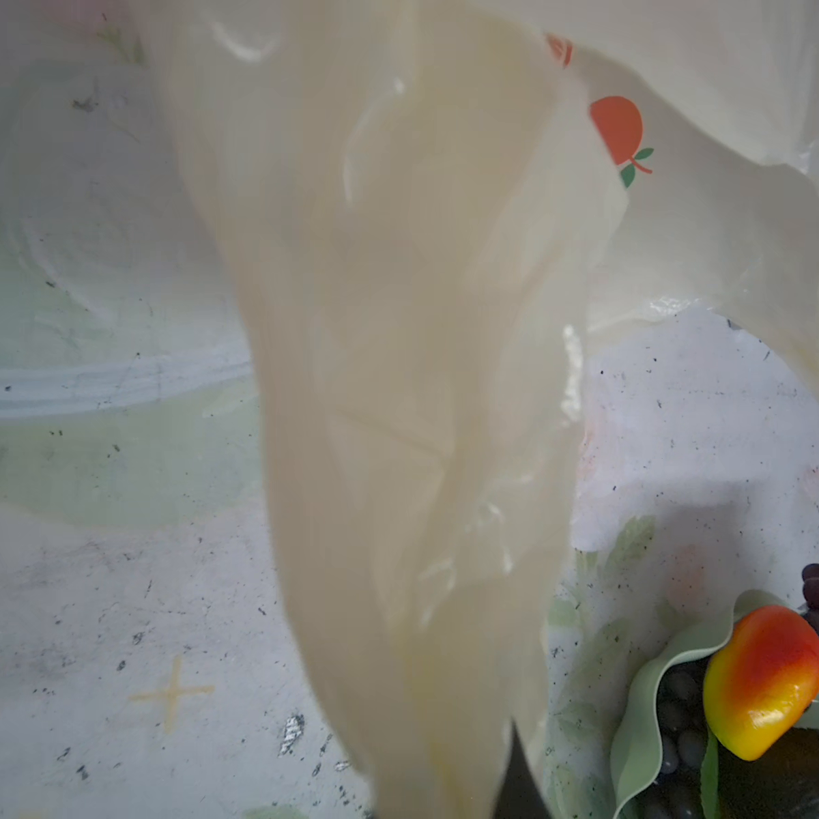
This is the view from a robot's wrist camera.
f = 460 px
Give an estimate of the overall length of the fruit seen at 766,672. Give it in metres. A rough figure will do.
0.08 m
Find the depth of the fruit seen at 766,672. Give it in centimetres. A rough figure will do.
25 cm
